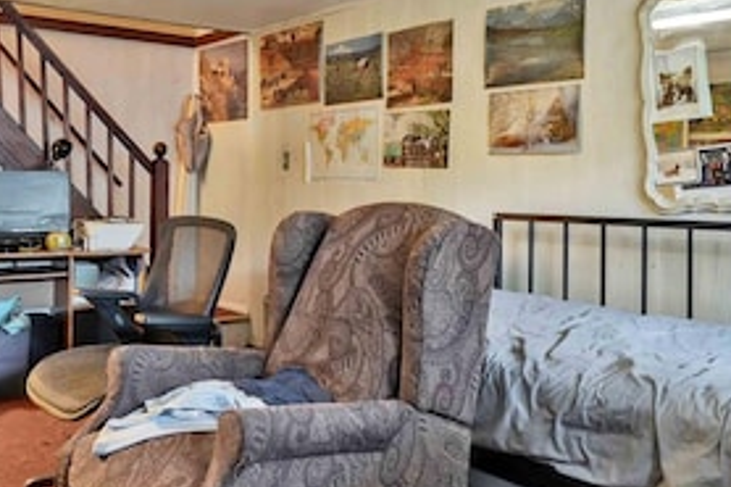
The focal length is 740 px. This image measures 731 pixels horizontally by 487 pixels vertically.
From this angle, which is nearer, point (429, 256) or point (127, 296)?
point (429, 256)

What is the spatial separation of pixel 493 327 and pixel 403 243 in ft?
1.67

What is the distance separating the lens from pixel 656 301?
2961mm

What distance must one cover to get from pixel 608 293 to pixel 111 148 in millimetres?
3769

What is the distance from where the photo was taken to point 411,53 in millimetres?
3902

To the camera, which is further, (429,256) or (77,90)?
(77,90)

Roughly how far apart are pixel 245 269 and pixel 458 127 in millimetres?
2193

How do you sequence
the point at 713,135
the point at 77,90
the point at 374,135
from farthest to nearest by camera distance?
the point at 77,90
the point at 374,135
the point at 713,135

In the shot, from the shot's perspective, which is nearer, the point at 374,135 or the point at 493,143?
the point at 493,143

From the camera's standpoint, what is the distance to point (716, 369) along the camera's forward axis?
2043 mm

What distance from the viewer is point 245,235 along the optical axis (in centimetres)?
522

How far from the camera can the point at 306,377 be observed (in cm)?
240

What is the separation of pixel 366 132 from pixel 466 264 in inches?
87.0

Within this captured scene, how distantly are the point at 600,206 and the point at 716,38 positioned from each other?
0.77m

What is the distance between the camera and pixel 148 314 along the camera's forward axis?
3218 millimetres

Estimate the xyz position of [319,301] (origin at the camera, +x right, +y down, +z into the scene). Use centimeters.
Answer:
(-16, 19, 253)

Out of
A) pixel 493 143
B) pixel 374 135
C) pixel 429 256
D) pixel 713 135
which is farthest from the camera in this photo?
pixel 374 135

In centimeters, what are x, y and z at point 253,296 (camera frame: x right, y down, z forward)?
(-80, 35, 522)

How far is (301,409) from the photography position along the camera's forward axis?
1.80m

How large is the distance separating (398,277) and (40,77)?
383 centimetres

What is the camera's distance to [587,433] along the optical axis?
208 centimetres

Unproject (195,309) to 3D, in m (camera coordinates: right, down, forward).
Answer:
(-0.79, 0.29, 3.41)

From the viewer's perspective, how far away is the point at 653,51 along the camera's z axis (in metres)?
2.88
